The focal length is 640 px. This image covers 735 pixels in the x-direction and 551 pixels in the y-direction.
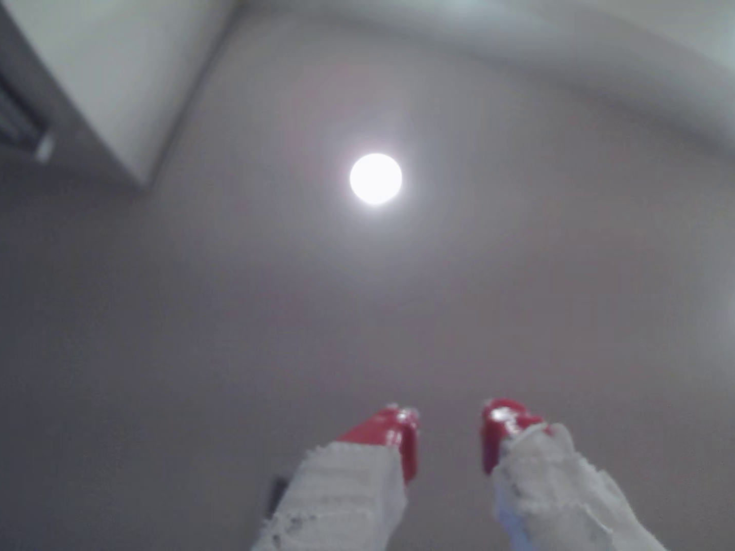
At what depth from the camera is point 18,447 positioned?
0.953 m

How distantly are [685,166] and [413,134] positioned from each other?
0.530m

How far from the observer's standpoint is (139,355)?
98.8 centimetres

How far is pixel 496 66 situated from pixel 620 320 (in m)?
0.516

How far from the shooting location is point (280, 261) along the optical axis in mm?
1020

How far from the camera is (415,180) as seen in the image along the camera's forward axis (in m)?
1.049

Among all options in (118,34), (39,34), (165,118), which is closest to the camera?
(39,34)

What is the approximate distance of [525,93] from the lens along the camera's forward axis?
3.560 feet

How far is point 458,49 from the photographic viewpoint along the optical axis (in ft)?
3.589

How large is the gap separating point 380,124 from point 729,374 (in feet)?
2.588

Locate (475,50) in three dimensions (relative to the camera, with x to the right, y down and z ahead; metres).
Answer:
(0.193, -0.422, 1.097)

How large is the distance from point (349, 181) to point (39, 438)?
29.27 inches

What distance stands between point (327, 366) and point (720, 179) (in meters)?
0.829

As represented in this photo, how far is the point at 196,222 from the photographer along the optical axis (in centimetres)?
103.0

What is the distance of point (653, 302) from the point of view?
1.018 m

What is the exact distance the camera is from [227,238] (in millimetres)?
1026

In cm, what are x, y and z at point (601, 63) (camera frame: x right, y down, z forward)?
(40.9, -38.5, 100.8)

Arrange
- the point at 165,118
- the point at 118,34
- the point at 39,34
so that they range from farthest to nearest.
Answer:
the point at 165,118
the point at 118,34
the point at 39,34

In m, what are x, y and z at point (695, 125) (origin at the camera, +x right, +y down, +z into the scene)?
(0.636, -0.303, 1.063)

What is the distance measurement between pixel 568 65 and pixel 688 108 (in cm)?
25.2

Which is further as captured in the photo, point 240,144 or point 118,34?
point 240,144

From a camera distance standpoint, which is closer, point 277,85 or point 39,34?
point 39,34
